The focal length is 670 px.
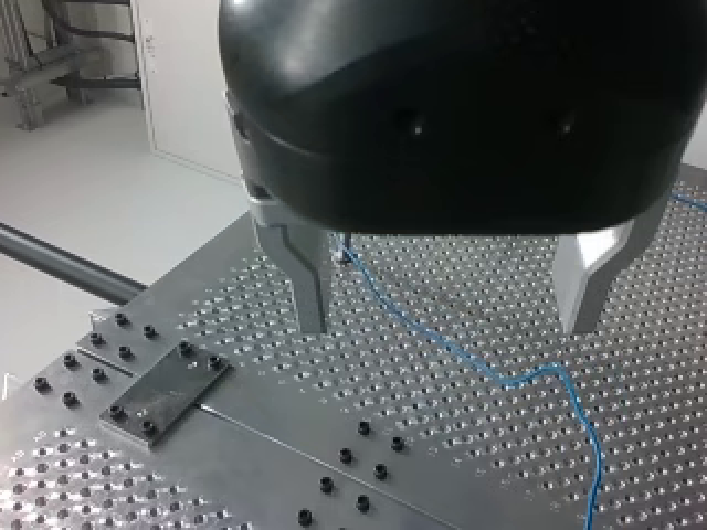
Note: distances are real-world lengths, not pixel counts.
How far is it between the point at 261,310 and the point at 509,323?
9.46 inches

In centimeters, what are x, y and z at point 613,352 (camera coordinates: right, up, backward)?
(24.9, -8.4, -63.0)

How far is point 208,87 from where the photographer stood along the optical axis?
188.6cm

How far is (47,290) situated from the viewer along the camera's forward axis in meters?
1.682

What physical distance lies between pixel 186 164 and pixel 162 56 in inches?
13.02

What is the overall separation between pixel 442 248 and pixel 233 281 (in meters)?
0.233

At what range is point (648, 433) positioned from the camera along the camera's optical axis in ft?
1.814

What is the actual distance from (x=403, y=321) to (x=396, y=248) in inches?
4.65

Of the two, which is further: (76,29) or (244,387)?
(76,29)

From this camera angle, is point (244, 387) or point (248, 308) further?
point (248, 308)

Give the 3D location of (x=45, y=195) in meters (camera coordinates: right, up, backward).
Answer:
(-0.851, 0.191, -1.933)

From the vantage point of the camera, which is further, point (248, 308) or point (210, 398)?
point (248, 308)

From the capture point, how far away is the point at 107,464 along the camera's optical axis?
49.4cm

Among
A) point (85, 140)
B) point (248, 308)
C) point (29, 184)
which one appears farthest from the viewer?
point (85, 140)

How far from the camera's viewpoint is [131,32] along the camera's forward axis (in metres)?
2.204

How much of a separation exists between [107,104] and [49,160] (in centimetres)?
39.0

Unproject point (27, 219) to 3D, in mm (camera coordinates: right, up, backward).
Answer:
(-855, 118, -1838)

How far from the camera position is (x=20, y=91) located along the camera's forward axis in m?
2.117

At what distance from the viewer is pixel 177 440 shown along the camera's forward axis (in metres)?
0.515

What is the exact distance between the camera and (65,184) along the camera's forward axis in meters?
1.979

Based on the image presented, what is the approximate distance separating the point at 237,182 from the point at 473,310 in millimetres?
1494

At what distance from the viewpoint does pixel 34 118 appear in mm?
2203

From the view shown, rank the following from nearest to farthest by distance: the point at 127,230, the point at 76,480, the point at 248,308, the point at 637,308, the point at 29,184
the point at 76,480, the point at 248,308, the point at 637,308, the point at 127,230, the point at 29,184
